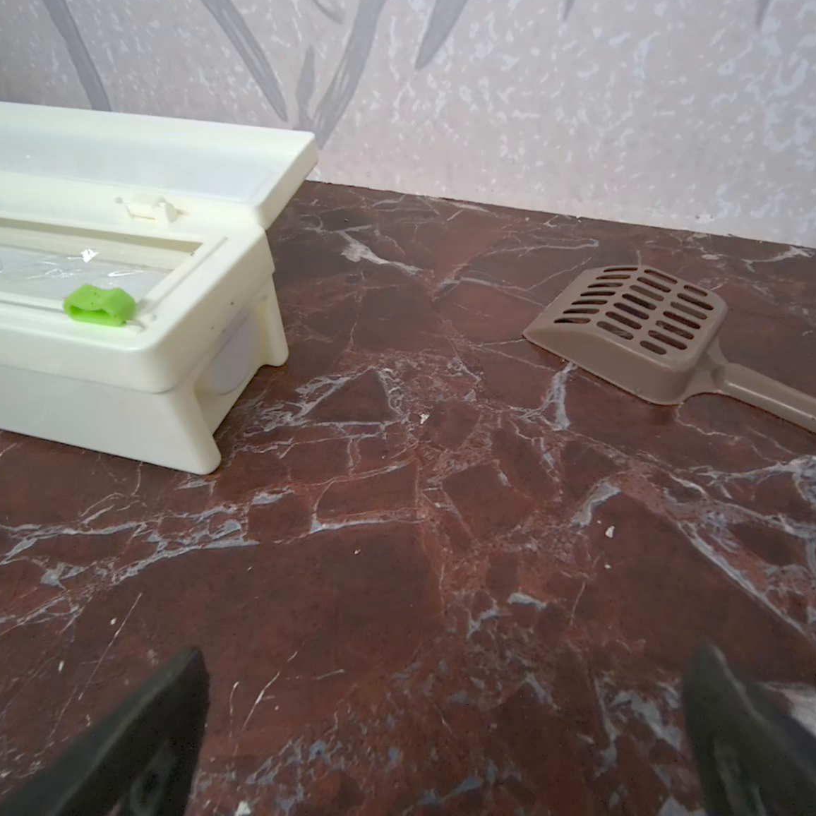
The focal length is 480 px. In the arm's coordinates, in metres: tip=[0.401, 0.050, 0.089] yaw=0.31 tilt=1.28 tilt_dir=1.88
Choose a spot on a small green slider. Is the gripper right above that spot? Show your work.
Small green slider: pixel (92, 306)
Going straight down, the gripper lands at: (442, 767)
Offset right in the picture ≈ -0.127 m
Offset up in the picture ≈ 0.110 m
Picture right, in the arm's axes = (cos(yaw), sin(yaw)) = (cos(0.31), sin(0.31)) = (0.952, 0.305)
Picture up, in the arm's axes = (-sin(yaw), cos(yaw)) = (-0.305, 0.952)
Move = offset right * picture right + offset up * picture up = -0.127 * (0.952, 0.305) + 0.110 * (-0.305, 0.952) = (-0.154, 0.066) m
New position = tip + move = (0.401, 0.050) + (-0.154, 0.066) = (0.247, 0.116) m
Distance to move = sqrt((-0.154)^2 + 0.066^2) = 0.168 m
Lined up (within 0.02 m)? 0.168 >= 0.02, so no
